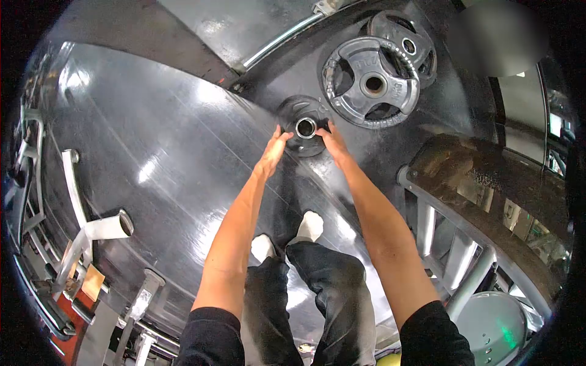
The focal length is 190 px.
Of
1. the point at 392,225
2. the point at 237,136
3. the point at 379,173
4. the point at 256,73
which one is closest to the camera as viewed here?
the point at 392,225

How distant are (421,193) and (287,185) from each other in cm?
49.4

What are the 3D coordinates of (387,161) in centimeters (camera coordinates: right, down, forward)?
(37.9, -10.5, 67.7)

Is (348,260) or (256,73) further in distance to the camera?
(256,73)

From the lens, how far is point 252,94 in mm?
541

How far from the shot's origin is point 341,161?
1.384 ft

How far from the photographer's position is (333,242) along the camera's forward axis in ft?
2.66

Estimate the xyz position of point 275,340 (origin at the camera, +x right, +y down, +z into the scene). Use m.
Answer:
(-0.037, 0.333, 0.305)

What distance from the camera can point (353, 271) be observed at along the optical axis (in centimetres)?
35.7

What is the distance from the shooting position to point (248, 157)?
634 mm

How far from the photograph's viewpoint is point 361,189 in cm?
35.2

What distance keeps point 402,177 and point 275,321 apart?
0.70 metres

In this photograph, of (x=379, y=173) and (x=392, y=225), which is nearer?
(x=392, y=225)

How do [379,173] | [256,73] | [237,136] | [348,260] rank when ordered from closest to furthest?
1. [348,260]
2. [256,73]
3. [237,136]
4. [379,173]

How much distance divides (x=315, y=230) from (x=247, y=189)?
1.502 ft

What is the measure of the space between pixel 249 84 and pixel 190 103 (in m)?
0.22

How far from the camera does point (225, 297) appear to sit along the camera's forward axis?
0.21 m

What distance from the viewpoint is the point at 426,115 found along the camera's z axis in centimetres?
60.9

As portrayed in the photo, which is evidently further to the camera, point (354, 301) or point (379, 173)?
point (379, 173)

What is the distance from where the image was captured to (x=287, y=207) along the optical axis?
2.317 ft

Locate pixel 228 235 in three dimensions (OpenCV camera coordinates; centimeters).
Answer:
(-9.9, 7.5, 27.1)

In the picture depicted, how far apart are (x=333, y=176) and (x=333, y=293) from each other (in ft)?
1.45

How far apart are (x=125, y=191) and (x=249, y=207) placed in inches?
29.74
